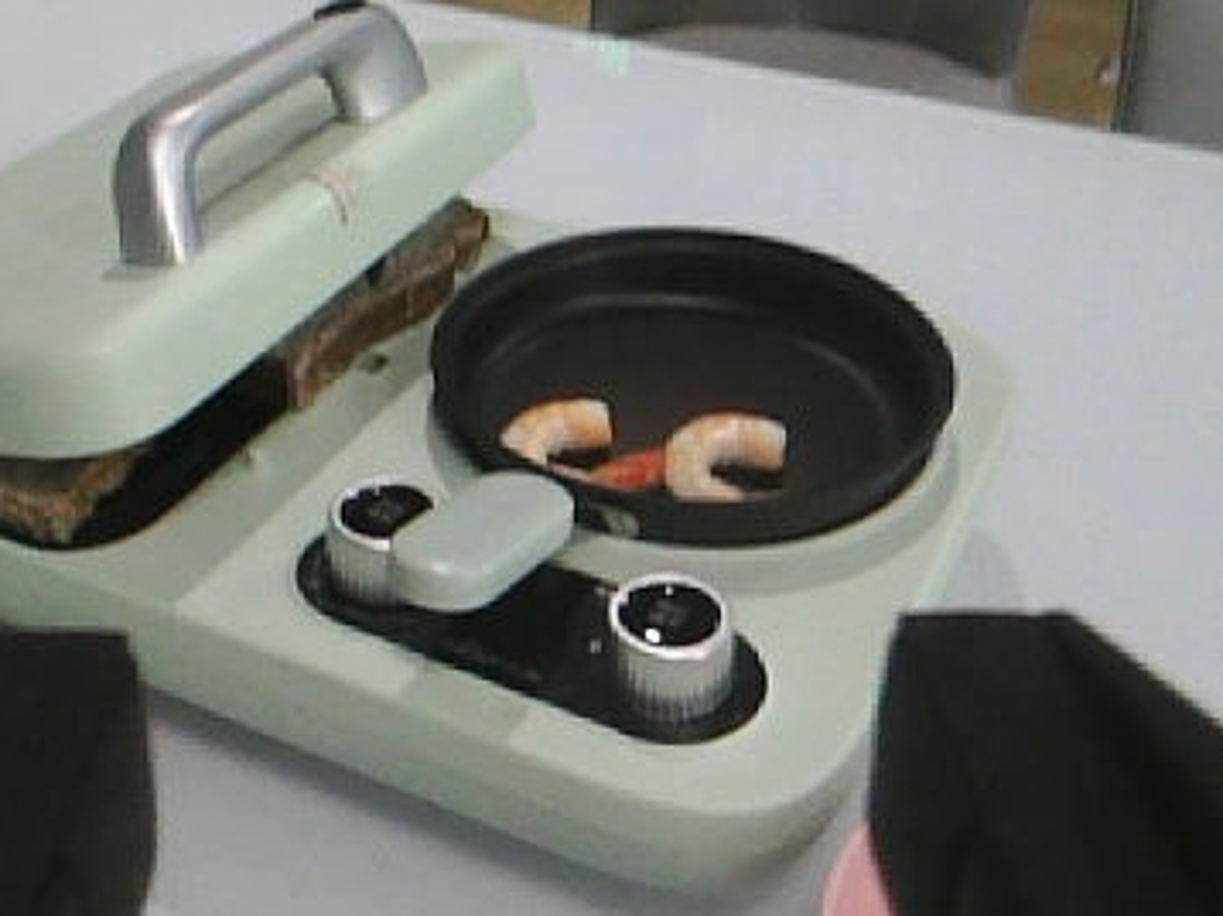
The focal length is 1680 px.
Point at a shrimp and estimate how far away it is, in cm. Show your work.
Pixel: (712, 442)
Edges: (667, 458), (784, 458)
Apparent span = 784 − 667 = 117 px
Actual span ≈ 3.5 cm
Depth = focal length × actual span ÷ apparent span = 1680 × 3.5 ÷ 117 = 50.3 cm
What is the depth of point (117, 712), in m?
0.099
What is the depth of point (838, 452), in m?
0.519
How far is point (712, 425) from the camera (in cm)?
51.2
